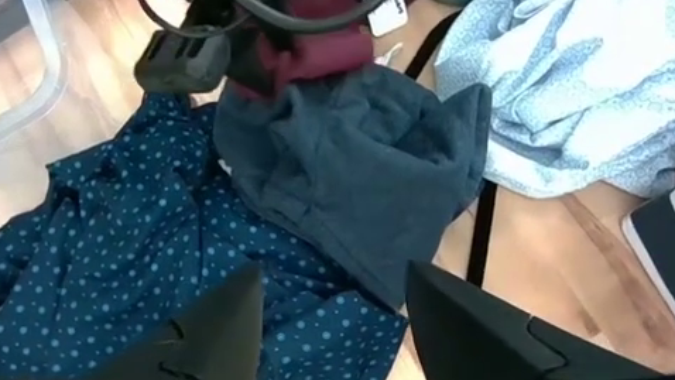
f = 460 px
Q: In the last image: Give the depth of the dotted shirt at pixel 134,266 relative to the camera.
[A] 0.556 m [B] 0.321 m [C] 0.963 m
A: [B] 0.321 m
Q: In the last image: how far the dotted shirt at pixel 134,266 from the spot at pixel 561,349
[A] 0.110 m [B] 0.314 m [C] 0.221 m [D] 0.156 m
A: [B] 0.314 m
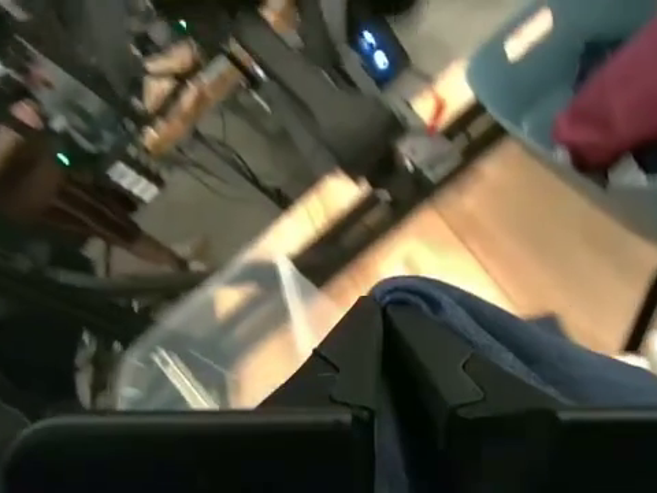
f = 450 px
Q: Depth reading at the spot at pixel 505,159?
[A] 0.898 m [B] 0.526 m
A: [B] 0.526 m
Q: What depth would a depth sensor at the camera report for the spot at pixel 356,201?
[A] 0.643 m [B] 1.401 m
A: [A] 0.643 m
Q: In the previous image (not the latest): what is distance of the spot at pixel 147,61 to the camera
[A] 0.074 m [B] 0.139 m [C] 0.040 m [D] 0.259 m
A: [D] 0.259 m
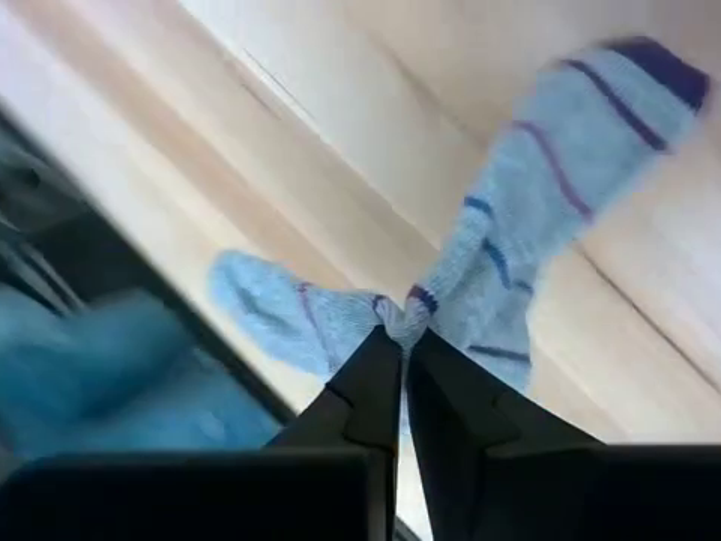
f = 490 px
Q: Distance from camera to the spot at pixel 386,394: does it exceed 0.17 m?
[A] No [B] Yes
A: [A] No
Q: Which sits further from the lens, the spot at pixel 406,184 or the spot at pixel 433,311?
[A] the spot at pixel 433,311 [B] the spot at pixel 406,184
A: [B] the spot at pixel 406,184
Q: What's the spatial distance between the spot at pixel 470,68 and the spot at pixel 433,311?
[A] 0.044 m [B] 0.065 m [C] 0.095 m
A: [C] 0.095 m
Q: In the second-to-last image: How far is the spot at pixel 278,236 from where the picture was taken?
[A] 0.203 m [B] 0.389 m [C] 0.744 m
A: [C] 0.744 m
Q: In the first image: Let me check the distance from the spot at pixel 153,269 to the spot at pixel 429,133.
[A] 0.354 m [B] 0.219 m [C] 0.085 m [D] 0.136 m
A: [B] 0.219 m
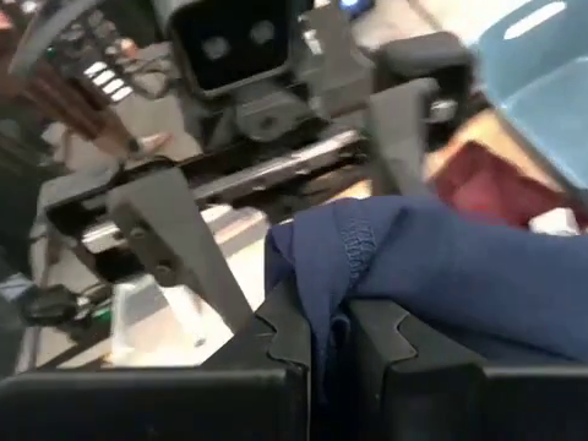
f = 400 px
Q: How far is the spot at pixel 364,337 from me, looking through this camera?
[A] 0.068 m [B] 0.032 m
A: [A] 0.068 m
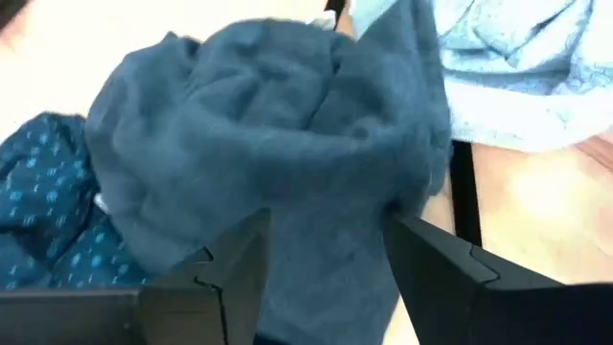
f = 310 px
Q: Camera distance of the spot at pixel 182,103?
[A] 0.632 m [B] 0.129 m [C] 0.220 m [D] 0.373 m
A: [B] 0.129 m
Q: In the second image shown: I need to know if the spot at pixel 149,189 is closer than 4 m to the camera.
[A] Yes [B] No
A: [A] Yes
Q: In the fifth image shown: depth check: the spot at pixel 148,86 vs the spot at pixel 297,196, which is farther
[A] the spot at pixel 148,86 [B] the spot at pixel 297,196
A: [A] the spot at pixel 148,86
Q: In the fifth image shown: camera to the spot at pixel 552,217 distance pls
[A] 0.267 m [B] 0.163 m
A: [B] 0.163 m
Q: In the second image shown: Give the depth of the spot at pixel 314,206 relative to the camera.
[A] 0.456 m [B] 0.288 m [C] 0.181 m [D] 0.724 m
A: [D] 0.724 m
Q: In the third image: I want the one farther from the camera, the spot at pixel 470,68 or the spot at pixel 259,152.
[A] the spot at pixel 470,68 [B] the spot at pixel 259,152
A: [B] the spot at pixel 259,152
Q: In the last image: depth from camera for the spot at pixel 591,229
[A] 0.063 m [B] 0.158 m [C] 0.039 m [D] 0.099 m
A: [B] 0.158 m
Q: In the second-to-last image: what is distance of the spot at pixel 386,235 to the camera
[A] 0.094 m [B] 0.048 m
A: [A] 0.094 m
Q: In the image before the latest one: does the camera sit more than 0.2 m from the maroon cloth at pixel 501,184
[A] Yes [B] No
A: [A] Yes
